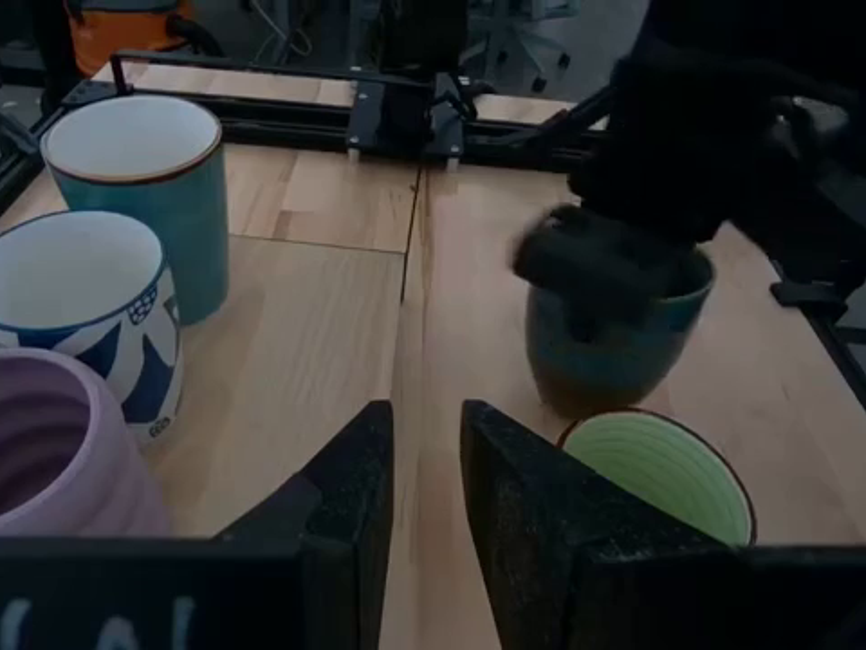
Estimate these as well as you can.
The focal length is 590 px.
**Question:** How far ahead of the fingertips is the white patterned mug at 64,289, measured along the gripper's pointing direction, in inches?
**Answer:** 6 inches

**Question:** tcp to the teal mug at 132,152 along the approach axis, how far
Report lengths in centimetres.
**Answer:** 22 centimetres

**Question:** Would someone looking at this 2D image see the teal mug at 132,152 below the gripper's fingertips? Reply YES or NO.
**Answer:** NO

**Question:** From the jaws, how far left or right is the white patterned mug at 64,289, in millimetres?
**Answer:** 146 millimetres left

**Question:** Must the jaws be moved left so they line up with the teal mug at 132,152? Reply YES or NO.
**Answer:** YES

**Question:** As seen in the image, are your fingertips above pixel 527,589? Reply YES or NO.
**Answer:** YES

